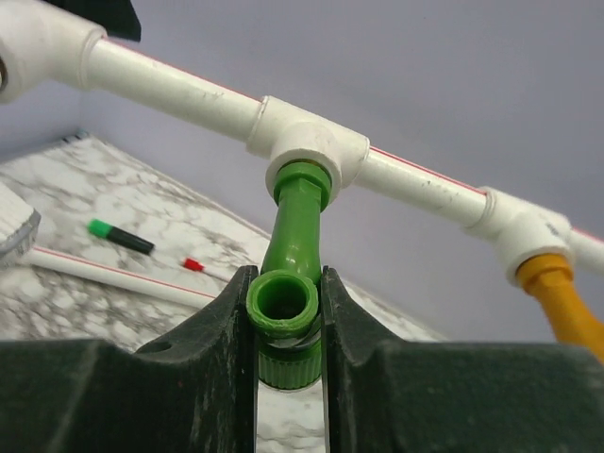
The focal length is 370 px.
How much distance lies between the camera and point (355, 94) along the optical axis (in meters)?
0.596

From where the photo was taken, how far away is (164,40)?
66.4 cm

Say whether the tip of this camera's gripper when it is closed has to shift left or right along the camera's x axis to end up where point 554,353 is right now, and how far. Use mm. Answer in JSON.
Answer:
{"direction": "right", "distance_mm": 28}

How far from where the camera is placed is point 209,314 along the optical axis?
96 mm

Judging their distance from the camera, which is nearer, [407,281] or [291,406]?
[291,406]

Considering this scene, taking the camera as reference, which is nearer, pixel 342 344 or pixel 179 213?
pixel 342 344

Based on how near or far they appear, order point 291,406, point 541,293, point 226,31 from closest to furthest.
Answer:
1. point 541,293
2. point 291,406
3. point 226,31

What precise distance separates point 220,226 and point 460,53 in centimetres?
50.4

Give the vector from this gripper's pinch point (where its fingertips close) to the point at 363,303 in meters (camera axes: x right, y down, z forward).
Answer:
(0.121, 0.126, 0.576)

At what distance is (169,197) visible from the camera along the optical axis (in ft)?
2.423

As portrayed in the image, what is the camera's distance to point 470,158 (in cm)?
58.1

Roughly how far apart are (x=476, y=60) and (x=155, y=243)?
0.571m

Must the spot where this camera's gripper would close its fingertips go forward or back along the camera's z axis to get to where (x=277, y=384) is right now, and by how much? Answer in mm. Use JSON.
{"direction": "back", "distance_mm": 30}

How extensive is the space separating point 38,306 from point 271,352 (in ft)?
1.597

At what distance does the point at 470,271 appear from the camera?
0.669 m

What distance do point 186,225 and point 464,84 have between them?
0.524m

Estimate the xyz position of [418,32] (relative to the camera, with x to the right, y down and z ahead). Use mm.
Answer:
(162, -281, 523)

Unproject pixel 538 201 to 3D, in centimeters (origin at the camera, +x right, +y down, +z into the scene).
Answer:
(36.7, -4.3, 57.5)

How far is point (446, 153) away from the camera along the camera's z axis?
0.590 meters

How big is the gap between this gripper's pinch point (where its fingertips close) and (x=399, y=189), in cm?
9.7

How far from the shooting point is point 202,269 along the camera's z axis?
24.31 inches

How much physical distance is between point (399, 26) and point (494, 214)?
1.367 feet

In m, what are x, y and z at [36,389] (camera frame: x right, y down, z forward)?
(-0.023, 0.014, 0.031)

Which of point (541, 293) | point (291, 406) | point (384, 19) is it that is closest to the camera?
point (541, 293)

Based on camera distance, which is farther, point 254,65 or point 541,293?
point 254,65

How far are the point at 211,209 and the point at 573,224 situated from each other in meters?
0.643

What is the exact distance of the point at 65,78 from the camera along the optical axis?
17.6cm
